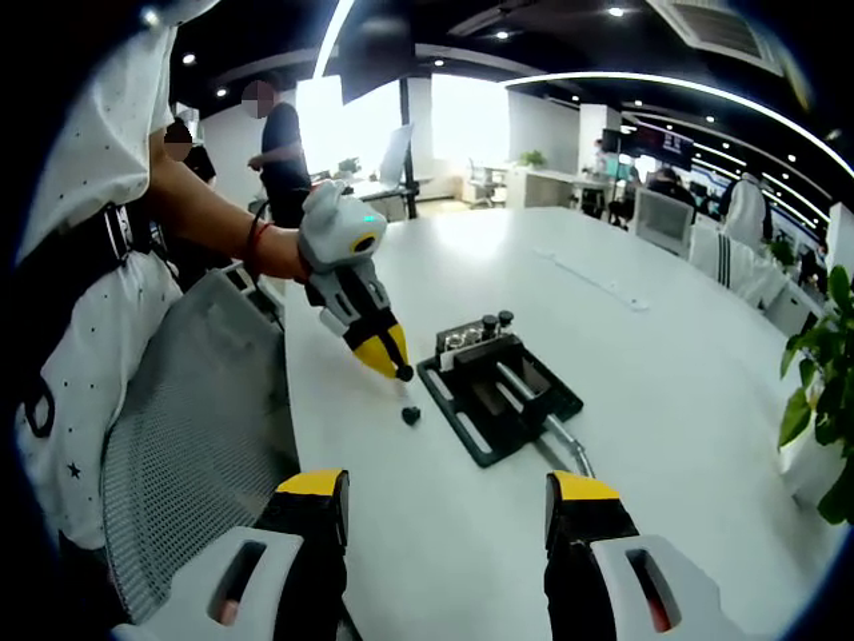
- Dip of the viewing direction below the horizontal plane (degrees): 34
